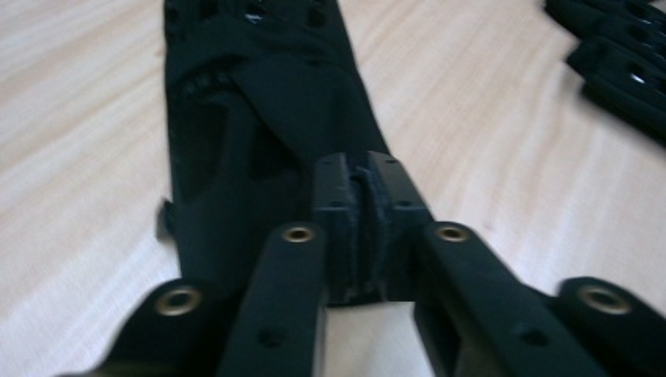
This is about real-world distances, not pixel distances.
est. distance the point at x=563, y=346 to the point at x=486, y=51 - 19.3 cm
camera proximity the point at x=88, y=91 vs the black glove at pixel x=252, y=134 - the black glove at pixel x=252, y=134
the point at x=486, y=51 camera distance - 20.0 cm
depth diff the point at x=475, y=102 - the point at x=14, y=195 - 3.9 cm
